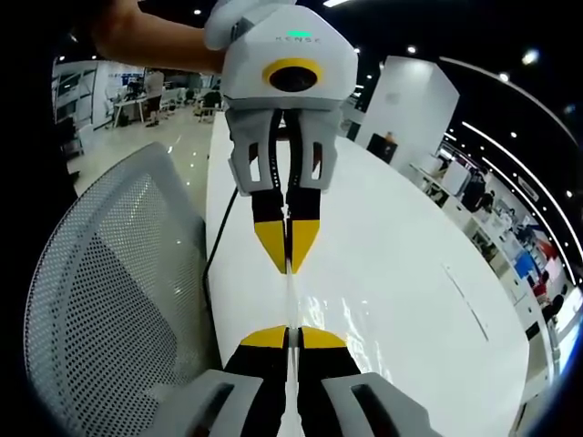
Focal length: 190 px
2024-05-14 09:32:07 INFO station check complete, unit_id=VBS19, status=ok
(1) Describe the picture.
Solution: A fisheye view shows a gripper with yellow-tipped fingers at the bottom facing a similar hand-held gripper above a glossy white table, with a mesh basket to the left and an office-like room behind.
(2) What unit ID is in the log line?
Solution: The unit ID is VBS19.
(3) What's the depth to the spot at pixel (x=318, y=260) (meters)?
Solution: 0.33 metres
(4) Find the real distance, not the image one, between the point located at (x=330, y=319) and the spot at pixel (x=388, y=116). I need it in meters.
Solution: 2.78 metres
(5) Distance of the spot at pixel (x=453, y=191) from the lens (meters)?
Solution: 1.58 metres
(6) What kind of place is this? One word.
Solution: Office
